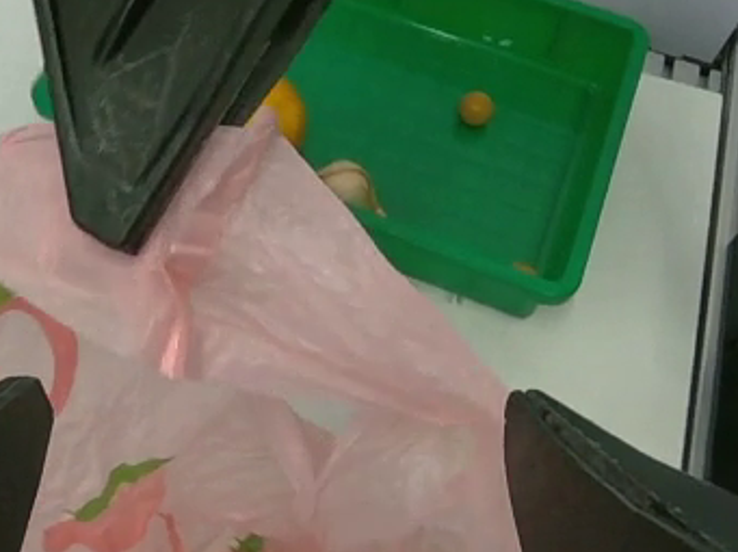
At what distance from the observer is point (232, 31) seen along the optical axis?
0.167 meters

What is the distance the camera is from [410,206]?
61.0 centimetres

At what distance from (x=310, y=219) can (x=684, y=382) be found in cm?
45.7

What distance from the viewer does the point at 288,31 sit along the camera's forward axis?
7.80 inches

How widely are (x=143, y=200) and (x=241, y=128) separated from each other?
2.7cm

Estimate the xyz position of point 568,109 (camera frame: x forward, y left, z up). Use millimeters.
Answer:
(669, -151, 127)

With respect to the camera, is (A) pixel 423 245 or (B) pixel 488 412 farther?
(A) pixel 423 245

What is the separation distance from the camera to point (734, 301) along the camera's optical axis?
590 mm

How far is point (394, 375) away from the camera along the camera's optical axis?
180 mm

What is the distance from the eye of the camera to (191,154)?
17.0cm

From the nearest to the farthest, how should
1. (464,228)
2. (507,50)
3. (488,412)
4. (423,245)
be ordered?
(488,412) → (423,245) → (464,228) → (507,50)

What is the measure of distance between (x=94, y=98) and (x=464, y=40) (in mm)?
556

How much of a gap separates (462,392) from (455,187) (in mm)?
451

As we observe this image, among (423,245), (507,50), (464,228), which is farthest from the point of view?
(507,50)

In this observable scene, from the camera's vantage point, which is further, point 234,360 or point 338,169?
point 338,169

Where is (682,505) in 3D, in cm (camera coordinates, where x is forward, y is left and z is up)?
(9.3, -3.4, -2.5)

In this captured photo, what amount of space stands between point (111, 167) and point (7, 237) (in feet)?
0.093

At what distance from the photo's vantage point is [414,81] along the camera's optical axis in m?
0.666

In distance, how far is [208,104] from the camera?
16.7 centimetres

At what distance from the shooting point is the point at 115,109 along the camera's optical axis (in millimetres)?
166

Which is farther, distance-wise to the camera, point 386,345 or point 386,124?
point 386,124

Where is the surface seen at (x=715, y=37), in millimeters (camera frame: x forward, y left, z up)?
(738, -287, 198)

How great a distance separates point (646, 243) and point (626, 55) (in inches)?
5.32
